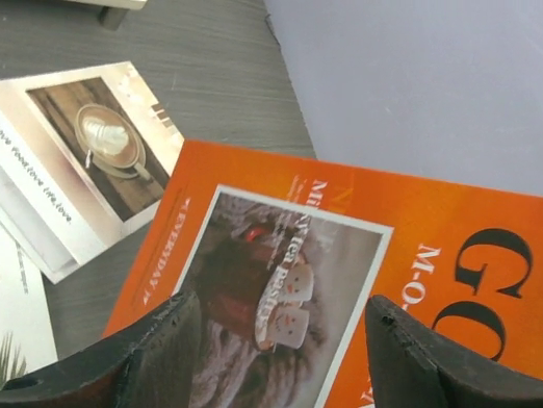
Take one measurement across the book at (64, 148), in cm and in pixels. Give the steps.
Actual size: about 15.4 cm
Edges: (16, 78), (125, 236)
Size in pixels = sqrt((125 - 16)^2 + (236 - 78)^2) = 192 px
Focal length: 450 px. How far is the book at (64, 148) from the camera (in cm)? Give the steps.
Depth = focal length * actual size / size in pixels = 450 * 15.4 / 192 = 36.1 cm
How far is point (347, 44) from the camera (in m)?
0.69
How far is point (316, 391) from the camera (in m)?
0.22
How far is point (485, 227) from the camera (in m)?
0.20
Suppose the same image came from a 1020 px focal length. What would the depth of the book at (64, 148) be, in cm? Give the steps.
Depth = focal length * actual size / size in pixels = 1020 * 15.4 / 192 = 81.8 cm
